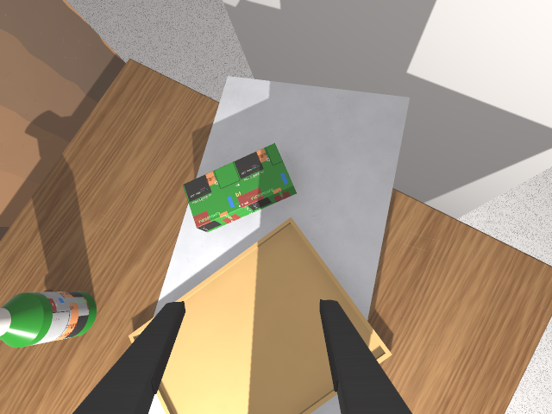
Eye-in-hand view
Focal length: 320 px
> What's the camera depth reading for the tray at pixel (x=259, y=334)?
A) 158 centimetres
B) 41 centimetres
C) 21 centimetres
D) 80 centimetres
B
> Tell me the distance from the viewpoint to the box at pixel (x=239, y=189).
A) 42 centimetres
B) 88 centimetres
A
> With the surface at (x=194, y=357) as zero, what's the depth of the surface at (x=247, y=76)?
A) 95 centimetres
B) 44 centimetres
A
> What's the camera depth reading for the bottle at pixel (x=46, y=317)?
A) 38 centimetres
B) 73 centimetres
A
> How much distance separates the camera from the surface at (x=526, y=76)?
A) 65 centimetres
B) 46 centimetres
B
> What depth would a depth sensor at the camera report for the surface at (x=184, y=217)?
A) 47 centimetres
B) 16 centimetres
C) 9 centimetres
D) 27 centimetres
A
